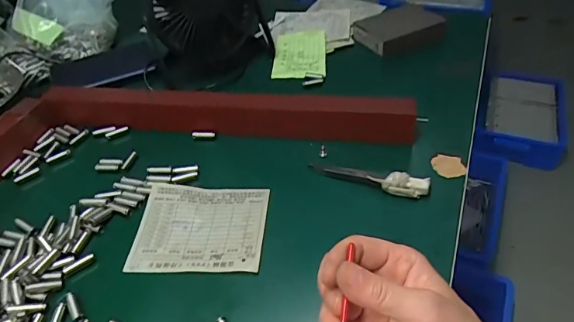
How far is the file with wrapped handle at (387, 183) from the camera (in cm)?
38.5
